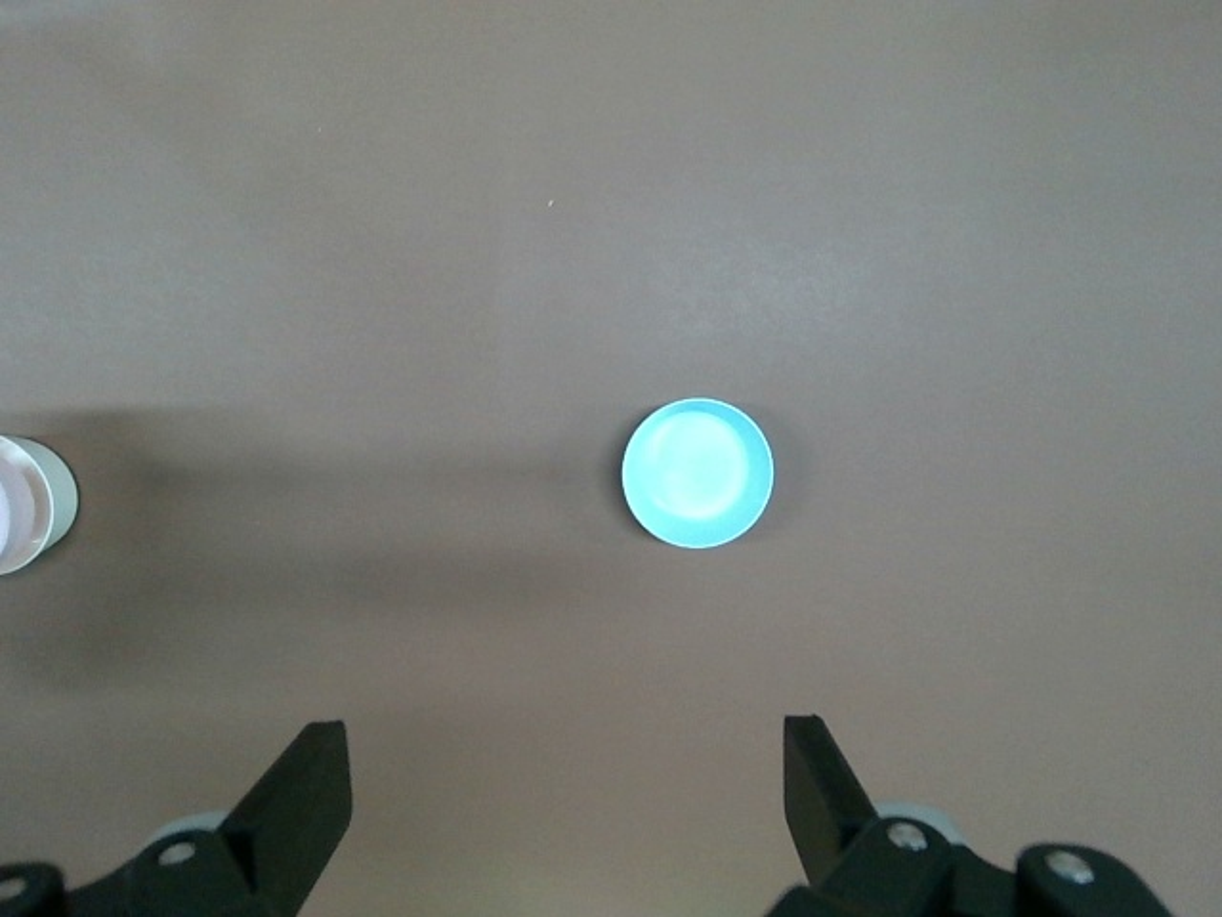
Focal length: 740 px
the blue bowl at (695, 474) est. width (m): 0.12
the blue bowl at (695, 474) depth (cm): 62
